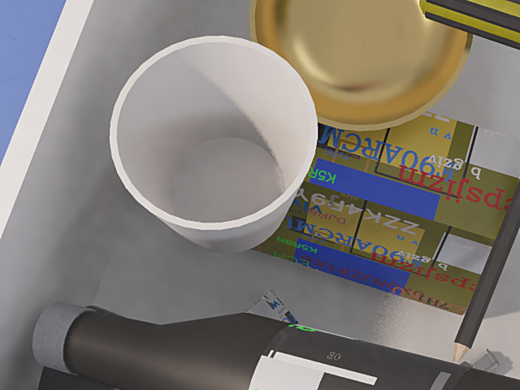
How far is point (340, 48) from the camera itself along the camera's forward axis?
23.78 inches

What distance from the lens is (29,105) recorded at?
0.474m

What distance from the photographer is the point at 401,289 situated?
64.7 cm

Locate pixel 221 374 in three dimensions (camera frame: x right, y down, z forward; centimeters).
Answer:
(-1.5, 7.0, 43.9)

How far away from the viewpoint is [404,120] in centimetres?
57.7

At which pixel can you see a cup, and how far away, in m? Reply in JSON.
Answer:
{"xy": [215, 140], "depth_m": 0.578}

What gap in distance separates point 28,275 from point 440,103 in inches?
11.75

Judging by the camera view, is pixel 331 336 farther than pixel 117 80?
No

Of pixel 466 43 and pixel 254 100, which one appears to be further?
pixel 466 43

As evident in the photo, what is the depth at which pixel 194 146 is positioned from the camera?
0.576m

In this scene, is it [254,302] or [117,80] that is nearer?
[117,80]

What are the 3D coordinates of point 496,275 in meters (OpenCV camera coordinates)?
(0.116, 0.039, 0.555)

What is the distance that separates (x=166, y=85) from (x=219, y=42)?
0.035 meters

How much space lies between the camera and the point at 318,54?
1.981 feet

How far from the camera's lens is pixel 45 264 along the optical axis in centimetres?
54.1

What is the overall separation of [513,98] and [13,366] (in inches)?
13.68

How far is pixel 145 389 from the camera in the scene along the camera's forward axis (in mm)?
467

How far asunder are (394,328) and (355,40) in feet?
0.572
